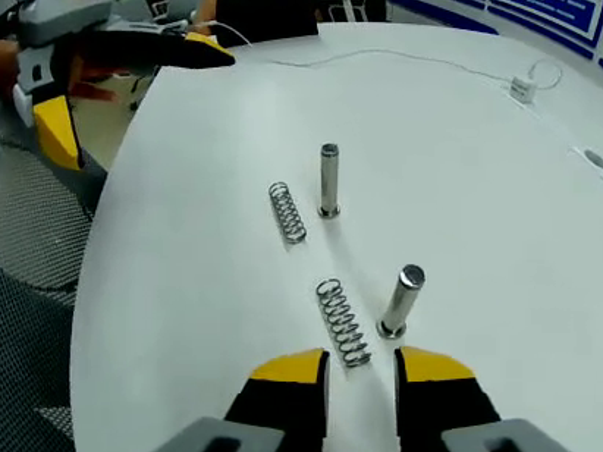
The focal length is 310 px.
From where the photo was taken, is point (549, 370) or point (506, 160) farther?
point (506, 160)

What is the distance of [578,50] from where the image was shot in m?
1.191

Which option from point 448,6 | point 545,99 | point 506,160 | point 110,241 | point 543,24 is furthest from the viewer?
point 448,6

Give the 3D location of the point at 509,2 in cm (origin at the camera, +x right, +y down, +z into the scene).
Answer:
(161.8, -186.4, 160.5)

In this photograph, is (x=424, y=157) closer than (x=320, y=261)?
No

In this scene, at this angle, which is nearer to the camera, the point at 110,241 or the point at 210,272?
the point at 210,272

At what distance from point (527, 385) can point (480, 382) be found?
0.032 metres

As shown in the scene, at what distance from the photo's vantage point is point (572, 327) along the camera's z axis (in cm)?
14.2

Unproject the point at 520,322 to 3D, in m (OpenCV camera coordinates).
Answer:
(0.136, 0.066, 0.155)

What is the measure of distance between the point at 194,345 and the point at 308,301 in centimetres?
7.5

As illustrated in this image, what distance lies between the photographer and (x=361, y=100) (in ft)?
1.169

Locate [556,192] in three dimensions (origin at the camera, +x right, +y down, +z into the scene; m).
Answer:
(0.252, -0.030, 0.230)

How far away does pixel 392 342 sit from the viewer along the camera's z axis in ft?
0.527

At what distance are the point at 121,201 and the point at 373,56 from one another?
469 mm

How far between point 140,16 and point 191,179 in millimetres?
2423

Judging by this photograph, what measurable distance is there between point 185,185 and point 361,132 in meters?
0.182

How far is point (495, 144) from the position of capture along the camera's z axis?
0.947 feet

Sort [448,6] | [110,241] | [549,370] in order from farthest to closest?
[448,6] → [110,241] → [549,370]

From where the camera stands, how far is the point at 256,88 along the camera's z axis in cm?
39.5

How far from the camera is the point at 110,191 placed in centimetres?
26.6

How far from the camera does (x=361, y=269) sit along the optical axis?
0.196 meters

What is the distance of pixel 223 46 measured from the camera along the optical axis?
0.561 metres

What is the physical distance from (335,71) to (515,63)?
0.485m
